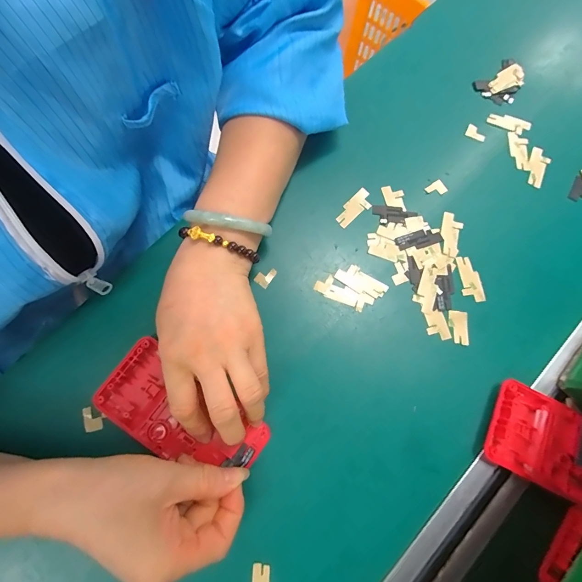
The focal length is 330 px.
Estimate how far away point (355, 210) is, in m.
0.29
